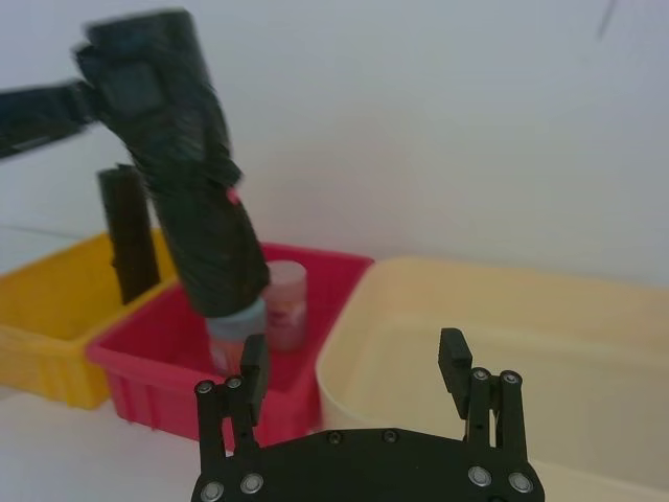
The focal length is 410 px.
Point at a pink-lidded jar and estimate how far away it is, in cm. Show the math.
Position in the image: (284, 295)
Opposite edges: (284, 260), (284, 350)
Span in the image = 350 − 260 = 90 px
Actual span ≈ 9.0 cm
Depth = focal length × actual span / span in the image = 410 × 9.0 / 90 = 41.0 cm
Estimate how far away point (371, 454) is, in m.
0.106
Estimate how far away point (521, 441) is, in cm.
12.3
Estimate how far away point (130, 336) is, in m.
0.348
